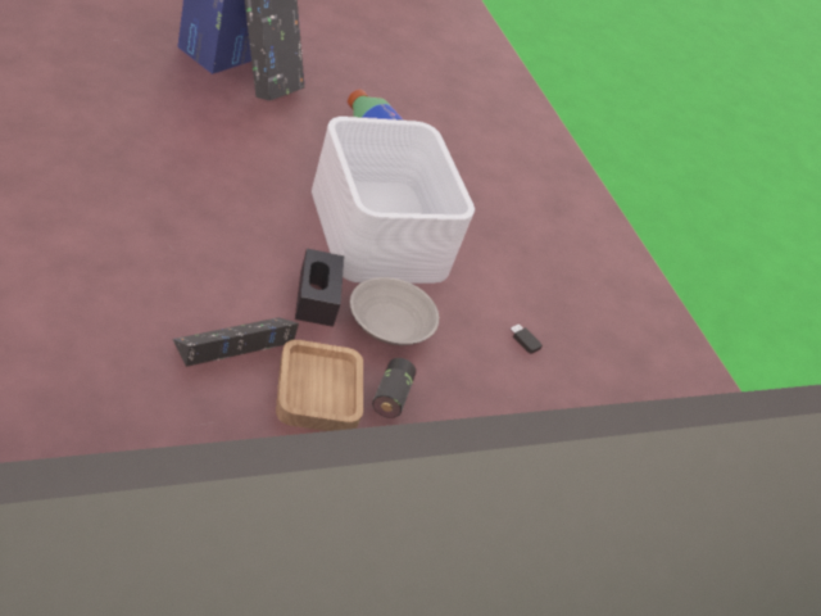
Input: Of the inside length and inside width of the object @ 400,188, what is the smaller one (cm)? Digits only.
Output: 13.6
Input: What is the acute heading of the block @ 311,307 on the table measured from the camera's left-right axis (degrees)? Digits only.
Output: 90
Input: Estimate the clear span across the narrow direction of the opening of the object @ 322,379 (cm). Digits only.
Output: 7.4
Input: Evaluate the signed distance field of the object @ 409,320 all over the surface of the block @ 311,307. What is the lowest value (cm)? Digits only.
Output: 1.3
